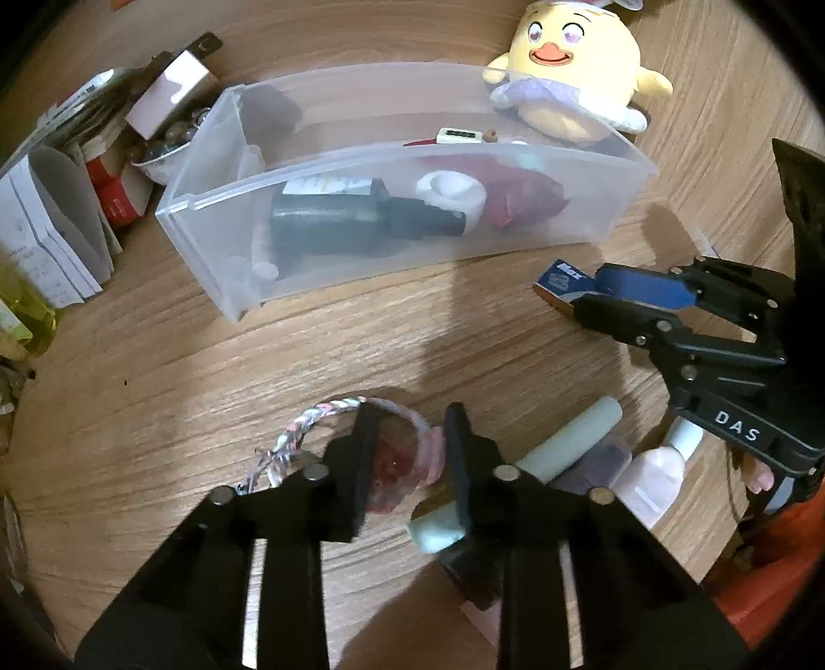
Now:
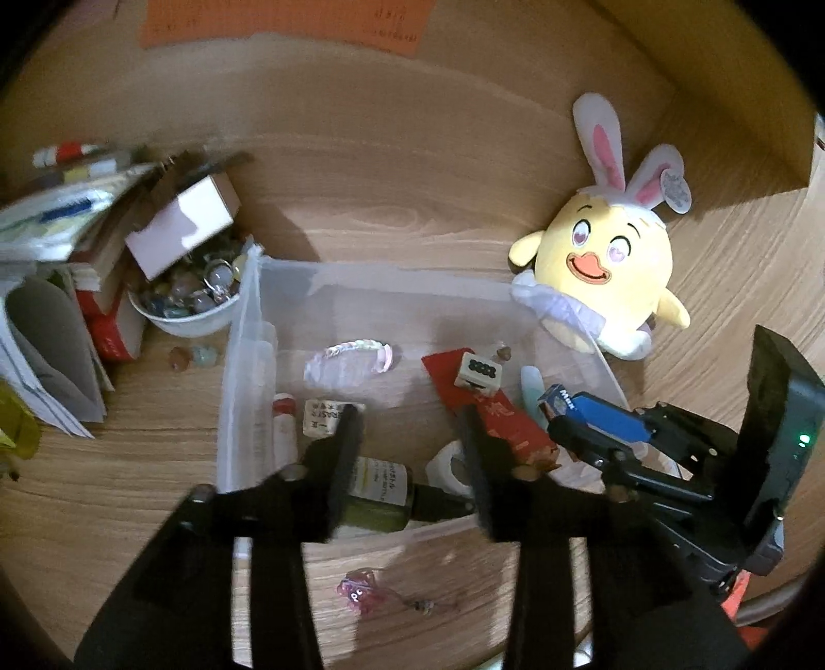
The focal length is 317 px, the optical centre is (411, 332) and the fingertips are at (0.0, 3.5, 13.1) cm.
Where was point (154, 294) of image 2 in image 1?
[152, 147]
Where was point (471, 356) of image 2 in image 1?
[450, 129]
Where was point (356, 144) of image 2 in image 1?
[314, 9]
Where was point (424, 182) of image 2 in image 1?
[385, 24]
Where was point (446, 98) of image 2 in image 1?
out of view
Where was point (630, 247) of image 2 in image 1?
[583, 29]
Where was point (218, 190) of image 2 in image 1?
[195, 56]
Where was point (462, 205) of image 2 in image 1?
[426, 39]
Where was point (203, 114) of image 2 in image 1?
[177, 29]
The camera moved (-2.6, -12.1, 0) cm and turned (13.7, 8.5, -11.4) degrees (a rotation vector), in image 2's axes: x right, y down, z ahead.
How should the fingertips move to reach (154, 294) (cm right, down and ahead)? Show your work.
Match in image 1: (152, 147)
Lens distortion: too large to triangulate
Estimated depth ≈ 15.4 cm
Right of the camera ≈ -16.6 cm
Down from the camera ≈ -2.5 cm
Offset = (right, down, depth) − fingertips = (-16.6, -2.5, 15.4) − (0.0, 3.5, 13.1) = (-16.6, -6.0, 2.3) cm
Between the fingers? no
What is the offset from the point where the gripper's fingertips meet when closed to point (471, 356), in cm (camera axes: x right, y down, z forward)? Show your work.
Match in image 1: (450, 129)
Lens distortion: too large to triangulate
Estimated depth ≈ 25.1 cm
Right of the camera = (x − centre x) × depth ÷ focal length = (471 − 411) × 25.1 ÷ 317 = 4.8 cm
Down from the camera = (y − centre y) × depth ÷ focal length = (356 − 332) × 25.1 ÷ 317 = 1.9 cm
Offset = (right, down, depth) − fingertips = (4.8, 1.9, 25.1) − (0.0, 3.5, 13.1) = (4.8, -1.6, 12.0) cm
Between the fingers? no
